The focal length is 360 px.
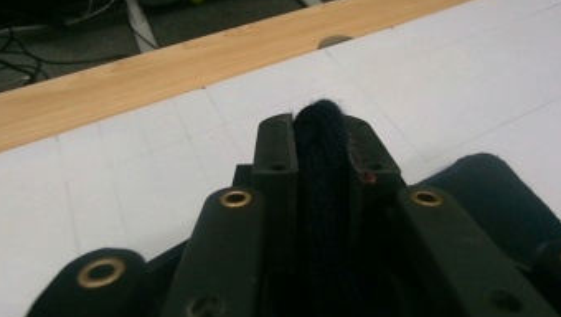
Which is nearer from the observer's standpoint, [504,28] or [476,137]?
[476,137]

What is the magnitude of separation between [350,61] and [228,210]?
0.949ft

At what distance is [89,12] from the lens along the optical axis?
5.041 feet

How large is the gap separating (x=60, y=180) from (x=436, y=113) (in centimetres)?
29.3

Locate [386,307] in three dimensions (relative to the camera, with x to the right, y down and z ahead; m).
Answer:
(0.024, 0.033, 0.078)

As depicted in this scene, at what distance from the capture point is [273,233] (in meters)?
0.083

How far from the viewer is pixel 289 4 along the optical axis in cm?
163.9

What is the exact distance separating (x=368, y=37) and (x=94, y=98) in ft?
0.878

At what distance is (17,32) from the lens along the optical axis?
151.5cm

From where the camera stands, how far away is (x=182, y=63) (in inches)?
14.40

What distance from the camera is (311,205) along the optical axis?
8.7 centimetres

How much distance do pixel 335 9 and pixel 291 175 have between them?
0.388m

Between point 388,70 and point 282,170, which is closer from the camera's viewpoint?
point 282,170

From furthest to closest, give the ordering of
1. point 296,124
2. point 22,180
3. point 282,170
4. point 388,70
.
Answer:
point 388,70 → point 22,180 → point 296,124 → point 282,170

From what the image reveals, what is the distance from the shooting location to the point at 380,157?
0.086 metres

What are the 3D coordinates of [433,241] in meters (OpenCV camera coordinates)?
(0.027, 0.015, 0.061)

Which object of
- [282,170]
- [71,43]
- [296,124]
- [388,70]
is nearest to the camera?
[282,170]

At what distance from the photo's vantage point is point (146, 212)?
0.794ft

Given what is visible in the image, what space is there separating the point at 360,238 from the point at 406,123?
0.743ft

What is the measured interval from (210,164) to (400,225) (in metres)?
0.208

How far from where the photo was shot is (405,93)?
308 millimetres

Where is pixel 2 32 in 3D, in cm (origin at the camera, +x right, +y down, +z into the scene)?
(-113.7, -51.6, 151.0)
